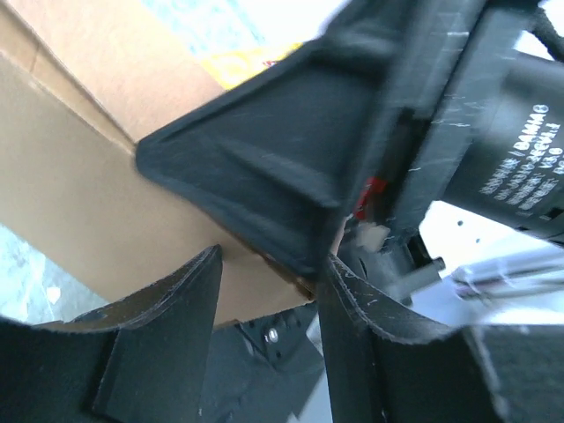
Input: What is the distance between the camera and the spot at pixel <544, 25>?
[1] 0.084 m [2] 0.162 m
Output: [1]
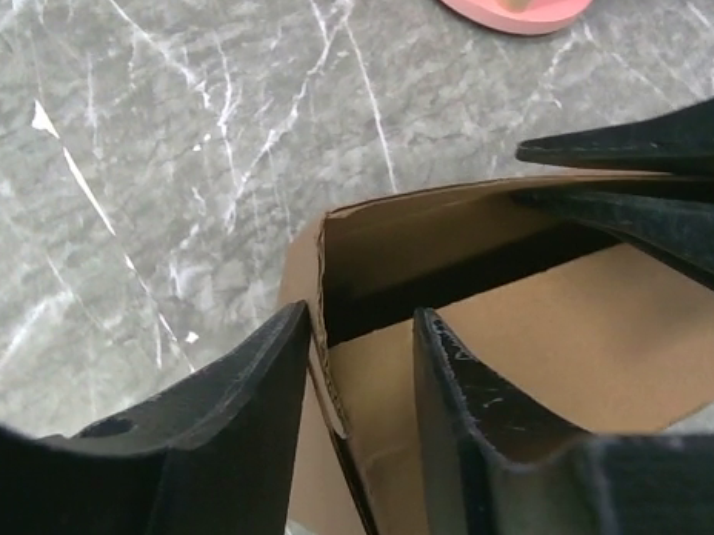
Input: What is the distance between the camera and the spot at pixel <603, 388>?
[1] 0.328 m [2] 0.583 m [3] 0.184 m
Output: [3]
